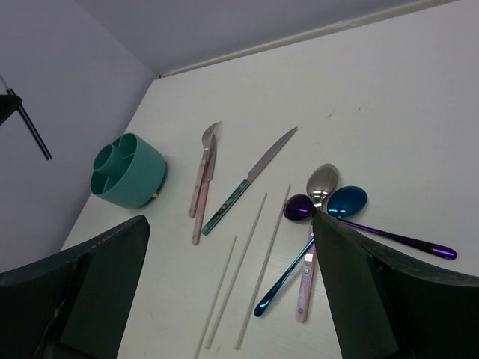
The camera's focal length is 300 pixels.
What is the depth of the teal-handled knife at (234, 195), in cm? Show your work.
Actual span ~ 22.4 cm
Edges: (202, 233), (291, 129)
Span in pixels = sqrt((291 - 202)**2 + (233 - 129)**2) = 137 px
Distance = focal length * actual span / span in pixels = 300 * 22.4 / 137 = 49.1 cm
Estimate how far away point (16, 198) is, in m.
0.70
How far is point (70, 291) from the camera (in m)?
0.08
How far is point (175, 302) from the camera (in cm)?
45.4
